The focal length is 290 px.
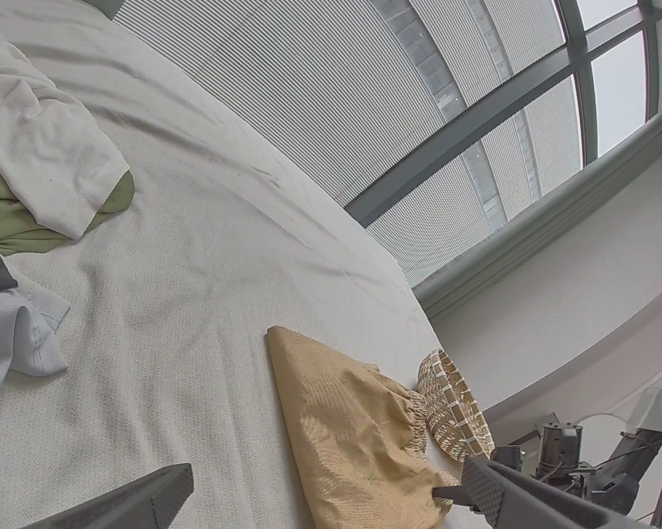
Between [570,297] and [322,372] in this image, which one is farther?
[570,297]

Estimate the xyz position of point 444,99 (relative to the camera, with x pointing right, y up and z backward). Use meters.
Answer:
(0.534, 0.802, -1.268)

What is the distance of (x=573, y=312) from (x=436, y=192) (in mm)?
1237

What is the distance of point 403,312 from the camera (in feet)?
3.06

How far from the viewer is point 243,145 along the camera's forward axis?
71.0 cm

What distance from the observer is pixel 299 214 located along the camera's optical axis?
2.235 feet

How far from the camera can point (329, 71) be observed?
1.07 metres

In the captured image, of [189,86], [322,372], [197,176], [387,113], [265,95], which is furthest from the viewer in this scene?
[387,113]

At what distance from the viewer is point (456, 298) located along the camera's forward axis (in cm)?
194.3

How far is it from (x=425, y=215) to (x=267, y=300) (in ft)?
4.59

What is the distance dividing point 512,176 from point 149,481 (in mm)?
1931

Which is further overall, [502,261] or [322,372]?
[502,261]

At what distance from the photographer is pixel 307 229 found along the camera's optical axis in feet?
2.15

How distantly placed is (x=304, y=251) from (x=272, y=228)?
7.6 centimetres

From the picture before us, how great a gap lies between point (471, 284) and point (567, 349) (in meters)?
0.79

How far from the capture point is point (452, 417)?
17.02 inches

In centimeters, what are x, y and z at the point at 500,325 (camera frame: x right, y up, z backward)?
(118.1, -38.2, -179.6)

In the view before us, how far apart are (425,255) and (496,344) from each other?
801 millimetres

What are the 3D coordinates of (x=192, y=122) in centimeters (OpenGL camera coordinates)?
(-27.2, 29.6, -53.3)

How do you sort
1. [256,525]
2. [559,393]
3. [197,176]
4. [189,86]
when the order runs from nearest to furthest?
[256,525] < [197,176] < [189,86] < [559,393]

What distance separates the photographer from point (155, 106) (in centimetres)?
44.3

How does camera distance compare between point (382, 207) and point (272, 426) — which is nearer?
point (272, 426)

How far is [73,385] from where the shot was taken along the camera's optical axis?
12.4cm
